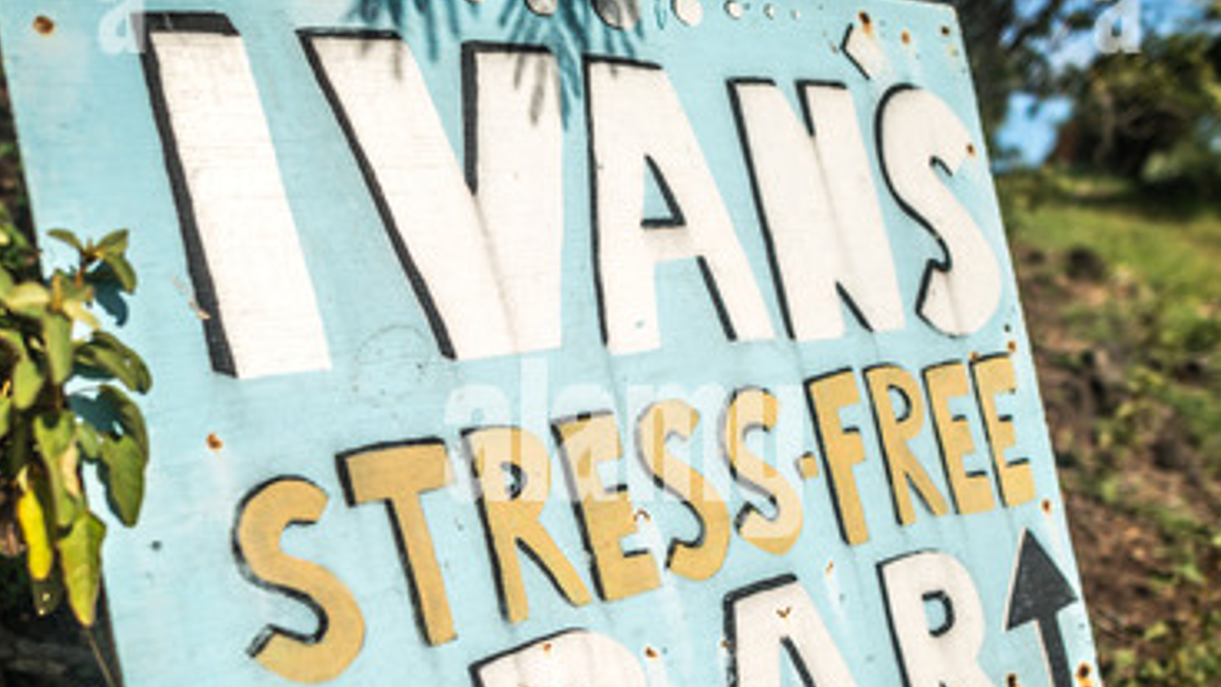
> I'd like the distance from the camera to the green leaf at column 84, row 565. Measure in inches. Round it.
29
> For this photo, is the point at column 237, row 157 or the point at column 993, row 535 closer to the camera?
point at column 237, row 157
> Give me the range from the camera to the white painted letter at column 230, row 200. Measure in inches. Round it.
32
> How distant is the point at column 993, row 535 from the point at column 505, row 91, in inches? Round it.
30
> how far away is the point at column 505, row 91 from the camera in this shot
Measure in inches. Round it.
37
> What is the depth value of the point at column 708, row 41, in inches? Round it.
42
